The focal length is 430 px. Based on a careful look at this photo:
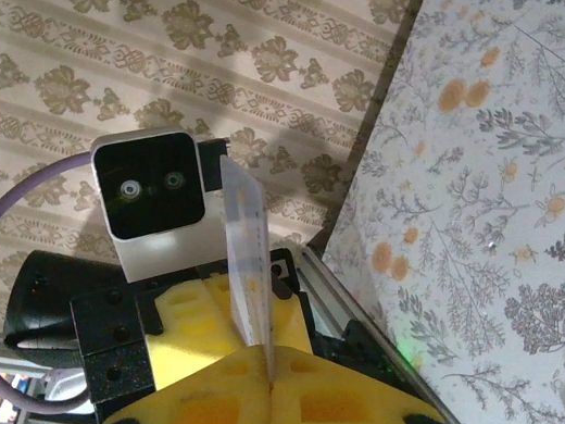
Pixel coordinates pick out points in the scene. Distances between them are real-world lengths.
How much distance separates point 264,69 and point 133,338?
0.537 metres

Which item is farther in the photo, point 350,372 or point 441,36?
point 441,36

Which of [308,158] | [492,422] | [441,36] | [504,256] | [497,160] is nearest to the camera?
[492,422]

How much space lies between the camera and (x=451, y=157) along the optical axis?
45.6 cm

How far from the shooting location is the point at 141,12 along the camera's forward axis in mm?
569

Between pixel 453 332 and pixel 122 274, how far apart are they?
30.0 centimetres

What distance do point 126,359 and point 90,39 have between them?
53.1cm

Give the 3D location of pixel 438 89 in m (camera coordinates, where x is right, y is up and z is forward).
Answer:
(0.184, 0.145, 0.505)

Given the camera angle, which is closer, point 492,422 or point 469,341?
point 492,422

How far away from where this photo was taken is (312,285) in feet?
2.176

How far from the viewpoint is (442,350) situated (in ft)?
1.309

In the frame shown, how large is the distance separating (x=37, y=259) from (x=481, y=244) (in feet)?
1.162

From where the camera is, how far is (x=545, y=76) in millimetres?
371

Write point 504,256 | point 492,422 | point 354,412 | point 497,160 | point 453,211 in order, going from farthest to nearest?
point 453,211 → point 497,160 → point 504,256 → point 492,422 → point 354,412

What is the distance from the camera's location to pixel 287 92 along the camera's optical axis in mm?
654

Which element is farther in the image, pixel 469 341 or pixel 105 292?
pixel 469 341

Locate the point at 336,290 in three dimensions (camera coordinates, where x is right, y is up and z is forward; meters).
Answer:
(0.074, -0.109, 0.591)

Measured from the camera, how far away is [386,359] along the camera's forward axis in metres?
0.448

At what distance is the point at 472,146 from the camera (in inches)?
16.97

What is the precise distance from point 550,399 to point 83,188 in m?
0.562

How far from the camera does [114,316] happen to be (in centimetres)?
16.8

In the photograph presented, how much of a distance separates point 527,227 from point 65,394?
17.18 inches

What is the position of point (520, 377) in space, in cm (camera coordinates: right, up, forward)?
(17.8, -12.4, 32.3)
